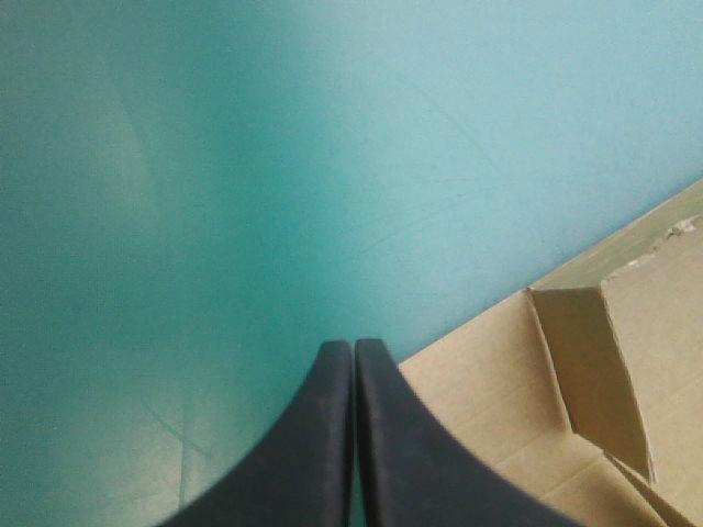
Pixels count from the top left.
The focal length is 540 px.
please estimate depth for pixel (350, 276)
A. 31 inches
B. 21 inches
C. 15 inches
C
please estimate depth for pixel (288, 335)
A. 15 inches
B. 28 inches
C. 8 inches
A
please estimate depth for pixel (317, 163)
A. 29 inches
B. 16 inches
B
please estimate depth for pixel (683, 198)
A. 14 inches
B. 8 inches
A
